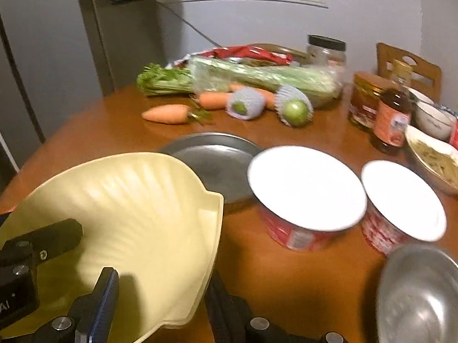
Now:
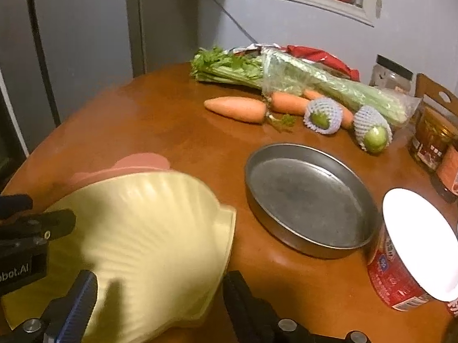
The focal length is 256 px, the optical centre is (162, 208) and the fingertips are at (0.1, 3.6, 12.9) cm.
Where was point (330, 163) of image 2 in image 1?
[232, 141]
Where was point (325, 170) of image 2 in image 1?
[230, 148]
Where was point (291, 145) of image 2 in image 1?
[199, 135]
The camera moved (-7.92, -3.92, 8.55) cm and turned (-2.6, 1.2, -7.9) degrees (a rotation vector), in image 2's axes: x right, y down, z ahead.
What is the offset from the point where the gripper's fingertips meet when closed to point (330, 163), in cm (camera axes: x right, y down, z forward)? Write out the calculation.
In image 1: (232, 141)
Lens distortion: too large to triangulate
Depth by eye ≈ 23.0 cm
Right of the camera ≈ 18.1 cm
Down from the camera ≈ -4.9 cm
From the fingertips = (right, down, depth) - fingertips = (18.1, -4.9, 23.0) - (0.1, 3.6, 12.9) = (18.0, -8.5, 10.1) cm
Between the fingers? no
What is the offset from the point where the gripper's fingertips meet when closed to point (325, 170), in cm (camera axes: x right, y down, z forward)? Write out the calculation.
In image 1: (230, 148)
Lens distortion: too large to triangulate
Depth by eye ≈ 23.6 cm
Right of the camera ≈ 17.8 cm
Down from the camera ≈ -4.2 cm
From the fingertips = (right, down, depth) - fingertips = (17.8, -4.2, 23.6) - (0.1, 3.6, 12.9) = (17.7, -7.8, 10.7) cm
Between the fingers? no
